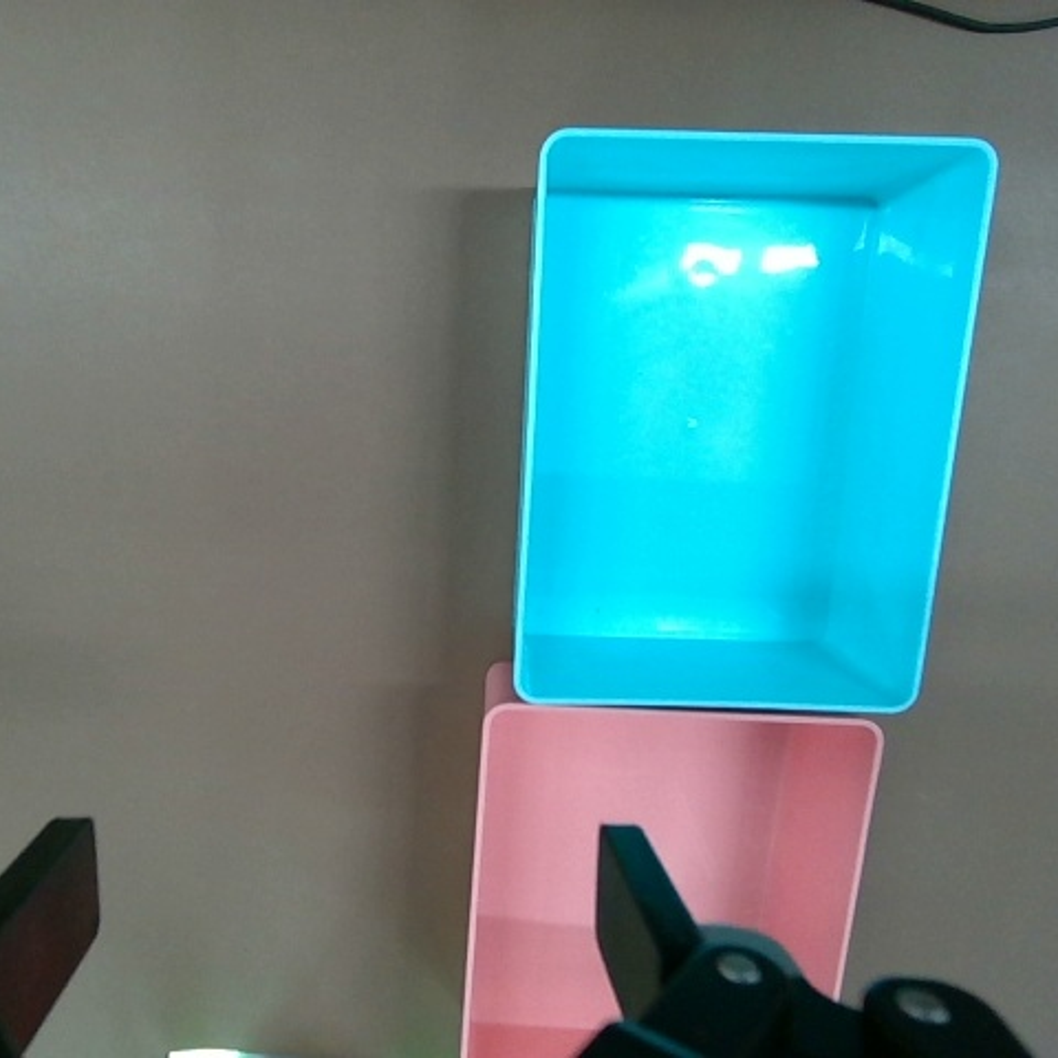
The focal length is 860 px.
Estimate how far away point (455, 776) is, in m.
0.625
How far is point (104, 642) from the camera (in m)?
0.609
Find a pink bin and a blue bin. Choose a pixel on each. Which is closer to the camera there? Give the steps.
Pink bin: pixel (750, 803), depth ≈ 61.9 cm
Blue bin: pixel (750, 329), depth ≈ 55.3 cm
Depths: 55.3 < 61.9
Closer to the camera: blue bin
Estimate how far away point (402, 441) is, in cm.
57.4
